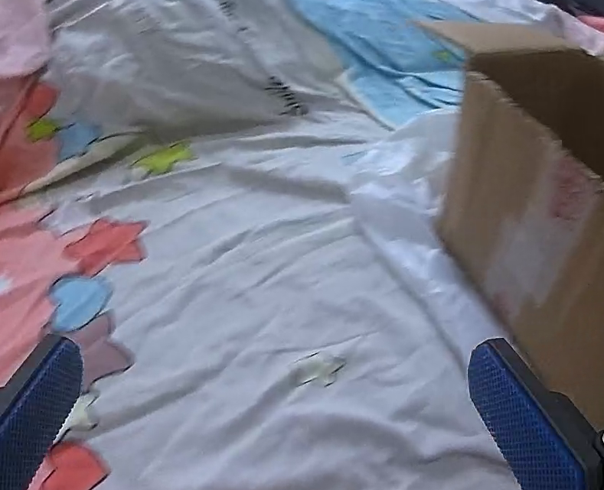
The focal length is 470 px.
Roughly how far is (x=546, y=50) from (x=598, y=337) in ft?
0.76

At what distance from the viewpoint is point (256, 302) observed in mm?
361

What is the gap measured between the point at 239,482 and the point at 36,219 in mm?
343

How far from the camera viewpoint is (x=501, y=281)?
0.30 meters

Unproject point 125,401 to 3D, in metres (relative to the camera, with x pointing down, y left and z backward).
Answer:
(0.111, 0.120, -0.298)

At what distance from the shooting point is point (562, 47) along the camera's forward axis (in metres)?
0.33

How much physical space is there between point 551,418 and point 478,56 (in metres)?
0.29

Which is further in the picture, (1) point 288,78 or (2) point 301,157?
(1) point 288,78

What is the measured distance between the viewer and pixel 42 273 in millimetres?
386

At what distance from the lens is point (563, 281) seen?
0.24 metres

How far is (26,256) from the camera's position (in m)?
0.40

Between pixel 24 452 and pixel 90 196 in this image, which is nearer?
pixel 24 452

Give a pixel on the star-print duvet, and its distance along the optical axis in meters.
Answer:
(262, 264), 0.388 meters

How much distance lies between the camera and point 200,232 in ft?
1.38

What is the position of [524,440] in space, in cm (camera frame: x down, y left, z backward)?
(4.1, -4.6, -8.4)

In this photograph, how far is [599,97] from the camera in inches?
13.50

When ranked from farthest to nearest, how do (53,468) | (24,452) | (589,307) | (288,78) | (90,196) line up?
(288,78)
(90,196)
(53,468)
(589,307)
(24,452)

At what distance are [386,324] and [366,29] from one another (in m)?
0.47
